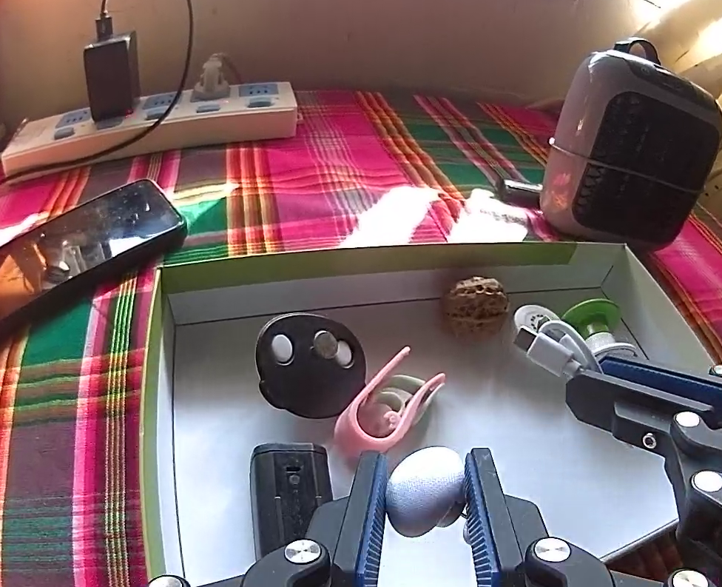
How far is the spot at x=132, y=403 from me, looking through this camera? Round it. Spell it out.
seventeen centimetres
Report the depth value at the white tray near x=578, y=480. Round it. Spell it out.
sixteen centimetres
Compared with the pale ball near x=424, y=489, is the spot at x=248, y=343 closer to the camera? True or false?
false
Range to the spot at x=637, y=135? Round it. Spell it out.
twenty-three centimetres
